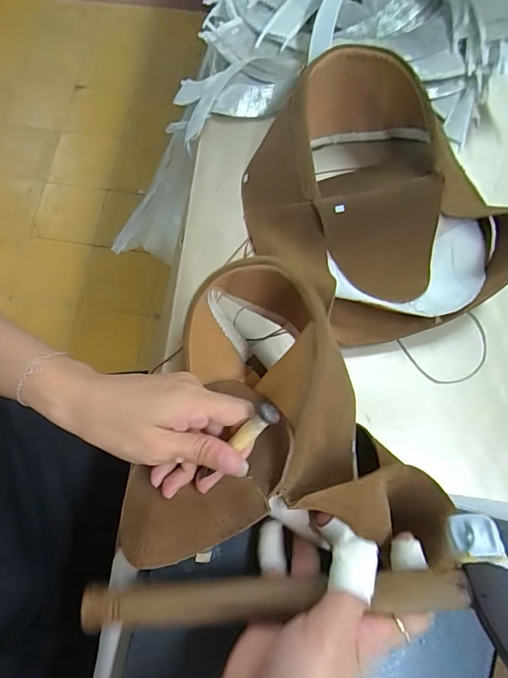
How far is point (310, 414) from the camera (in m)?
0.249
